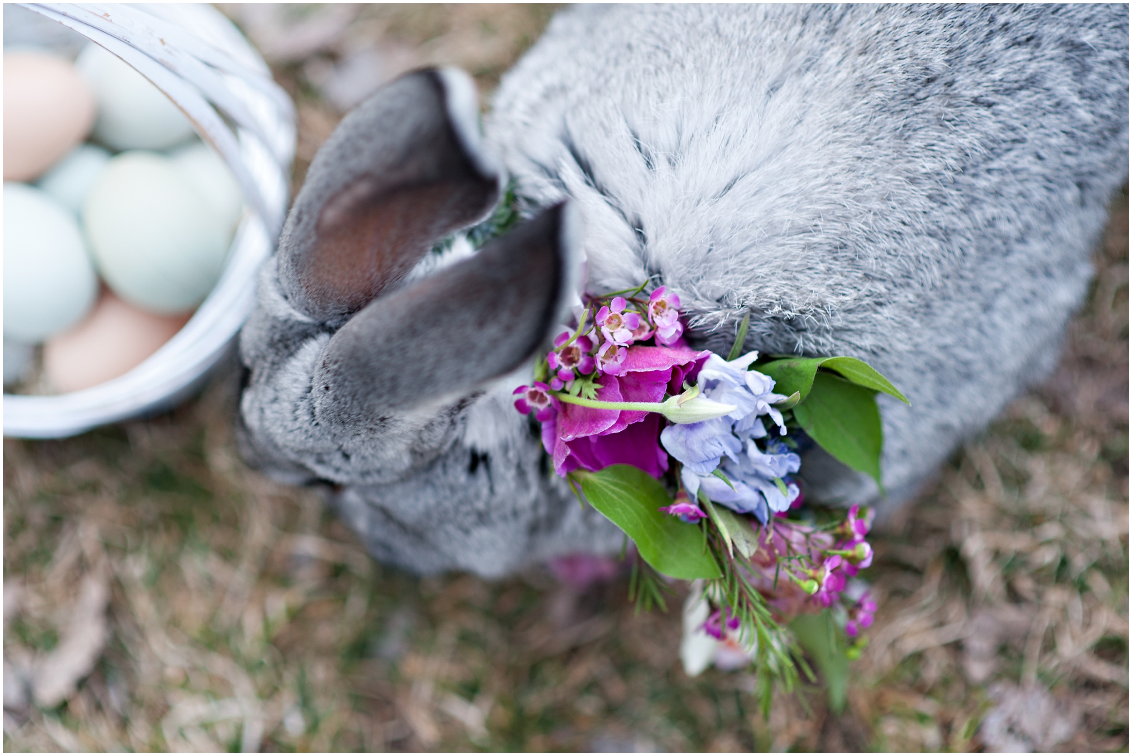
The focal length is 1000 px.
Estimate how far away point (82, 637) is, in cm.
36.0
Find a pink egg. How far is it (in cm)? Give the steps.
Position in the image: (105, 344)
Edges: (44, 373), (190, 312)
Apparent span = sqrt((190 - 44)^2 + (373 - 312)^2) = 158 px
True span ≈ 5.0 cm
Depth = focal length * true span / apparent span = 1000 * 5.0 / 158 = 31.6 cm
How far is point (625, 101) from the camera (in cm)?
25.9
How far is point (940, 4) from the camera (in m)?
0.249
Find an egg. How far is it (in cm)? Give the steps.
Position in the image: (153, 233)
Edges: (112, 157), (193, 305)
Apparent span = sqrt((193 - 112)^2 + (305 - 157)^2) = 169 px
True span ≈ 5.2 cm
Depth = focal length * true span / apparent span = 1000 * 5.2 / 169 = 30.8 cm
